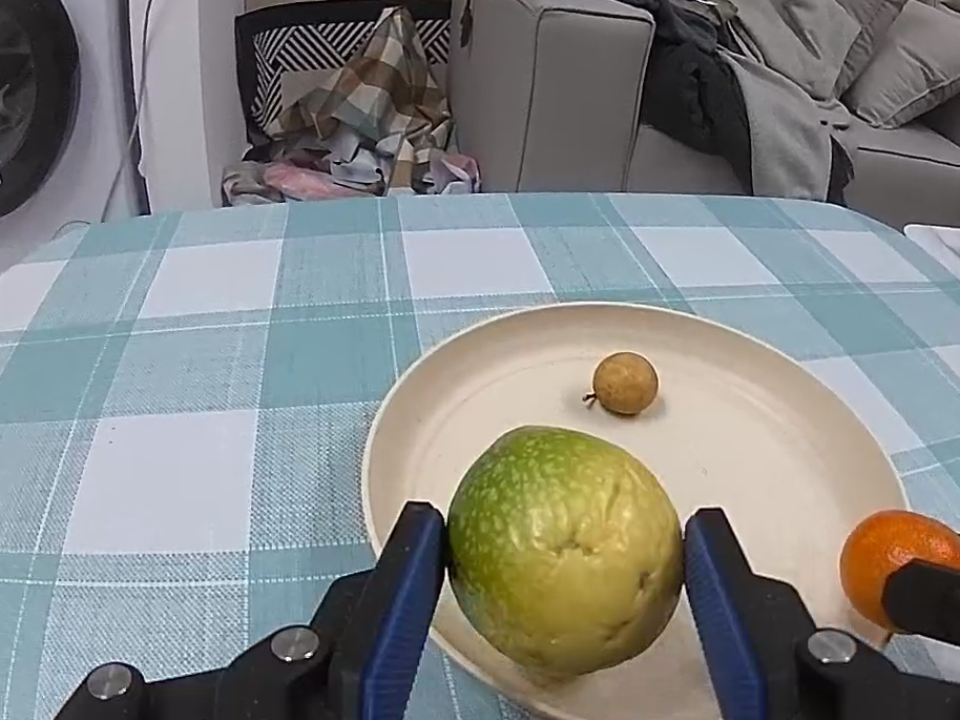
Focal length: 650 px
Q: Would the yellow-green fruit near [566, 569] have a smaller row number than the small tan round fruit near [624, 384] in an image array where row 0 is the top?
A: No
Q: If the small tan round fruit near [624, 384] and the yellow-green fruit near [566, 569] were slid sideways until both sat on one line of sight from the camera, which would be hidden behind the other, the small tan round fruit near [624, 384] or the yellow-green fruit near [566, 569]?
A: The small tan round fruit
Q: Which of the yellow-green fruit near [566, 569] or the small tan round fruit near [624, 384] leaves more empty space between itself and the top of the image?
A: The yellow-green fruit
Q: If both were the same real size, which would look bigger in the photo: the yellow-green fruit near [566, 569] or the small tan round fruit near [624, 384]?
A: The yellow-green fruit
